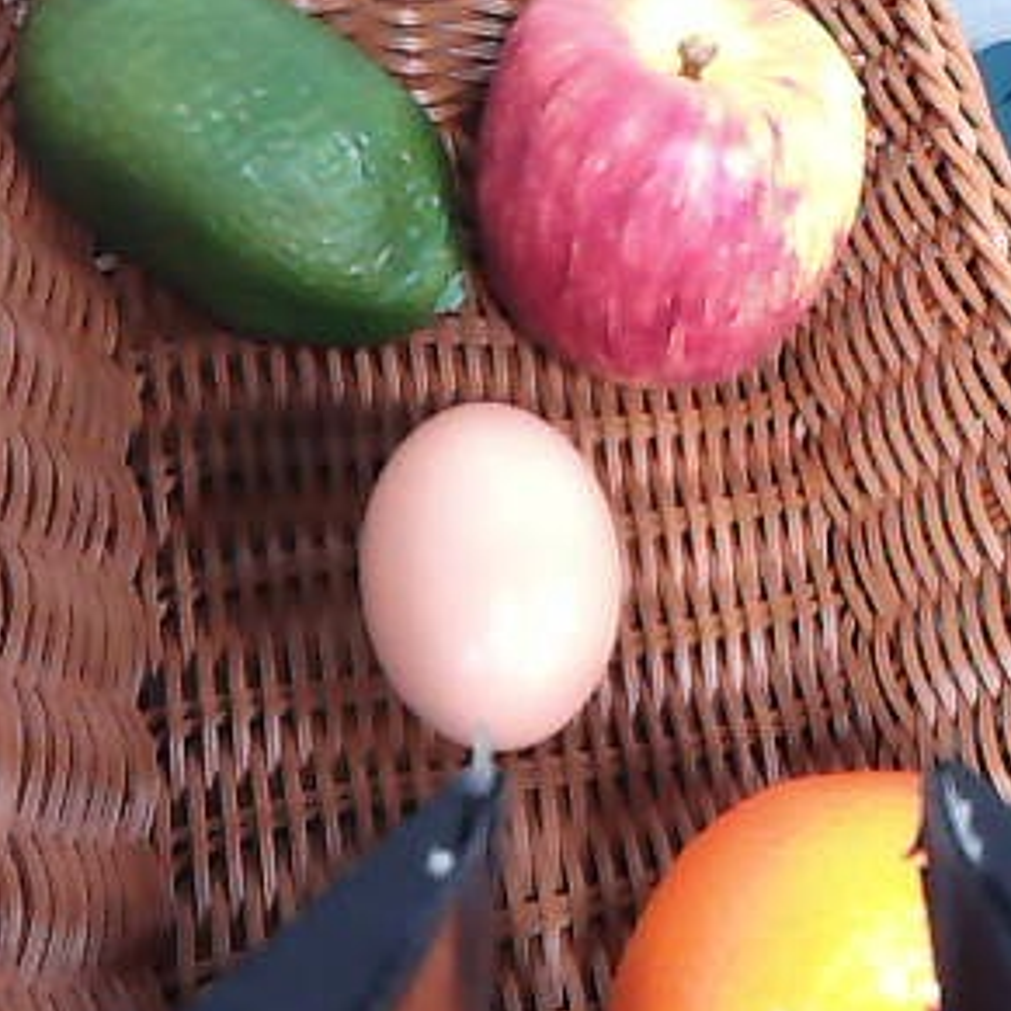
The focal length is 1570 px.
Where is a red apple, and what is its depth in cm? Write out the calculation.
Pixel: (672, 123)
Edge pixels: (480, 140), (851, 214)
Apparent size = sqrt((851 - 480)^2 + (214 - 140)^2) = 378 px
True size: about 6.7 cm
Depth = focal length * true size / apparent size = 1570 * 6.7 / 378 = 27.8 cm
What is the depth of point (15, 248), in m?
0.27
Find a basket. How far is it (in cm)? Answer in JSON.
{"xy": [133, 731], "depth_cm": 26.0}
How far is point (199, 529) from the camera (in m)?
0.28
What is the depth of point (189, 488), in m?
0.28
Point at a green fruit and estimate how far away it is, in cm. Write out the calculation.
Pixel: (203, 123)
Edge pixels: (163, 278), (327, 28)
Apparent size = sqrt((327 - 163)^2 + (278 - 28)^2) = 299 px
True size: about 5.2 cm
Depth = focal length * true size / apparent size = 1570 * 5.2 / 299 = 27.3 cm
